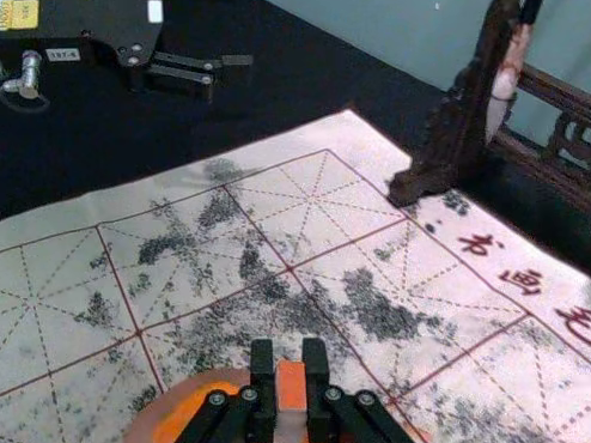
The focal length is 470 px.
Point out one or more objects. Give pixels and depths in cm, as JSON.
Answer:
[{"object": "block", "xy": [291, 386], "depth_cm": 15.2}, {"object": "dish", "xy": [142, 442], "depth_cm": 20.8}]

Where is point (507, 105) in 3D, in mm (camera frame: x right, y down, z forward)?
(130, -71, 294)

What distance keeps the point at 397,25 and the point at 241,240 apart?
31.9cm

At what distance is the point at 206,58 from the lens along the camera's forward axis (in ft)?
1.75

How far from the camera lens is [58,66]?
0.26 metres

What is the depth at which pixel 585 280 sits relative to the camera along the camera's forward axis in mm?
295

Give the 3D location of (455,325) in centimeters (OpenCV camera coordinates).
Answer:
(8.9, 5.8, 27.2)

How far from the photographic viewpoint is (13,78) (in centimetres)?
26.9

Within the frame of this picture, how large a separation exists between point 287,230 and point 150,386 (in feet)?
0.45

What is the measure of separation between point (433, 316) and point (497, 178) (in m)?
0.15

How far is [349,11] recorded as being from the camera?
0.55 m

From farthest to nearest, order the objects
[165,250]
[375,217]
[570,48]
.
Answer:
[570,48]
[375,217]
[165,250]

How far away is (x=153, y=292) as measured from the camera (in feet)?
0.93

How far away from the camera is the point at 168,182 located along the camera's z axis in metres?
0.36

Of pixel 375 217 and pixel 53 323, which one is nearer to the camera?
pixel 53 323

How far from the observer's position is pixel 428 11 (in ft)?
1.51

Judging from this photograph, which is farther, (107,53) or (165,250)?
(165,250)

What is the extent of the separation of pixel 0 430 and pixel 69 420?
0.107 feet
